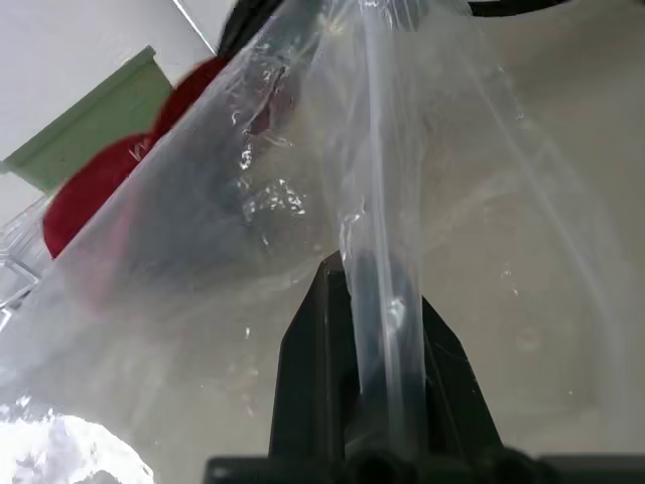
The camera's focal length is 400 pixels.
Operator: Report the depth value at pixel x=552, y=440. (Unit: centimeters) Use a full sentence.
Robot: The distance from the camera to pixel x=552, y=440 is 13.4 cm.
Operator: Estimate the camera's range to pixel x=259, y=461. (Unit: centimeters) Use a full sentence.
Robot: The estimated depth of pixel x=259, y=461 from the camera is 5.4 cm.
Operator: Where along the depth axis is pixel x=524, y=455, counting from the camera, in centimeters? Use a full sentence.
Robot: Measured from the camera, pixel x=524, y=455 is 6.0 cm away.
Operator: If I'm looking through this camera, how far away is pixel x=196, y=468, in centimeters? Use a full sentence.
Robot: Along the camera's viewing axis, pixel x=196, y=468 is 15.9 cm out.
